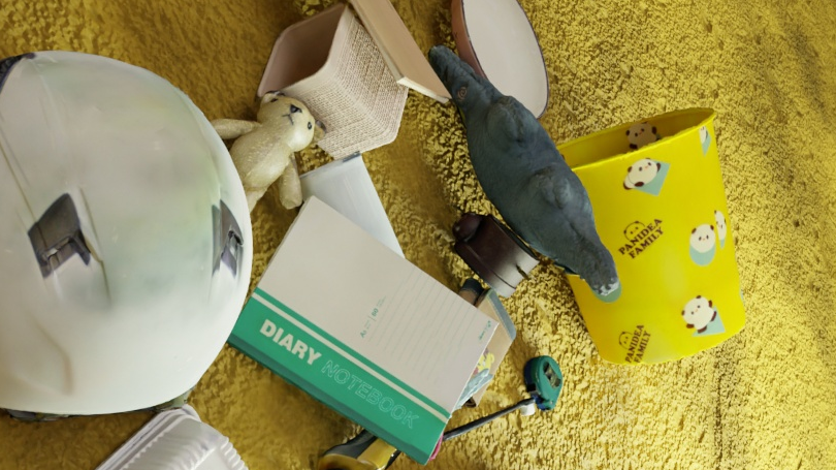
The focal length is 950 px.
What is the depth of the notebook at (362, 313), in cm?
82.2
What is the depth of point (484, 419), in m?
0.993
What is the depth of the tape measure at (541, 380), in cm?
108.7
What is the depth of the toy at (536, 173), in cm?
100.5
